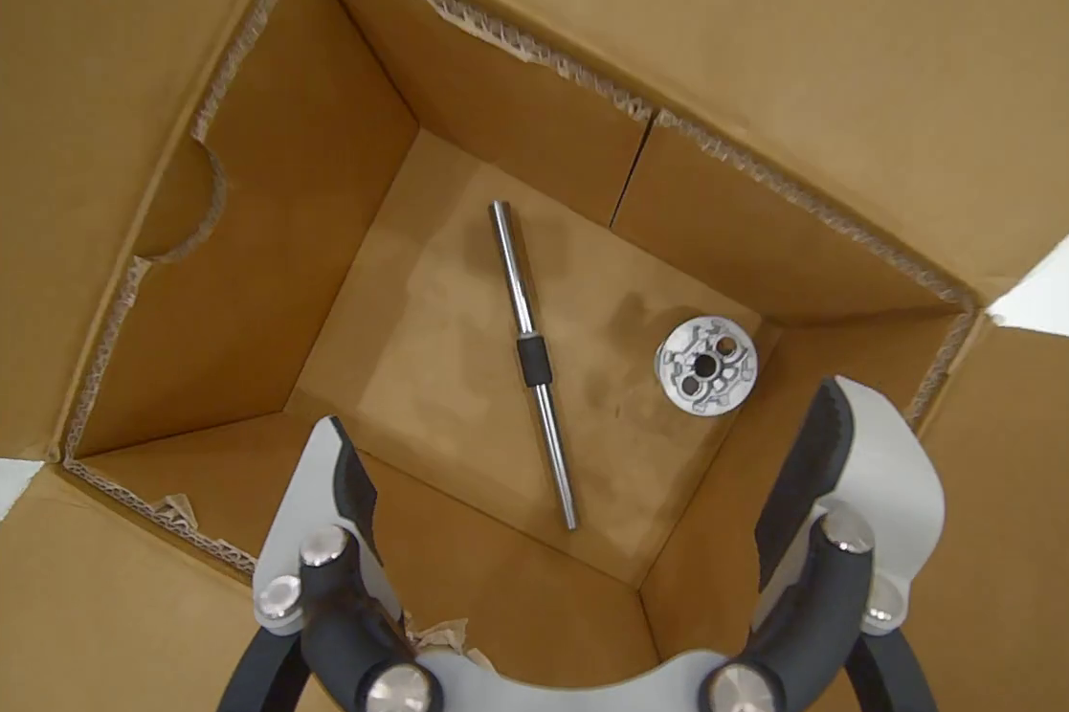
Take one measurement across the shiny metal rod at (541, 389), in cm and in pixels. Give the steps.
Real size ≈ 22.4 cm
Edges: (497, 201), (574, 529)
Apparent size = sqrt((574 - 497)^2 + (529 - 201)^2) = 337 px
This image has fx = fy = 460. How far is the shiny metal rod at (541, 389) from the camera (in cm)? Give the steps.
Depth = focal length * real size / apparent size = 460 * 22.4 / 337 = 30.6 cm
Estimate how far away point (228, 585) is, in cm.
16.7
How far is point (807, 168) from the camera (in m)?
0.16
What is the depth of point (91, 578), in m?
0.15
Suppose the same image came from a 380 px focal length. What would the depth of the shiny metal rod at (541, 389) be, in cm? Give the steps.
Depth = focal length * real size / apparent size = 380 * 22.4 / 337 = 25.3 cm
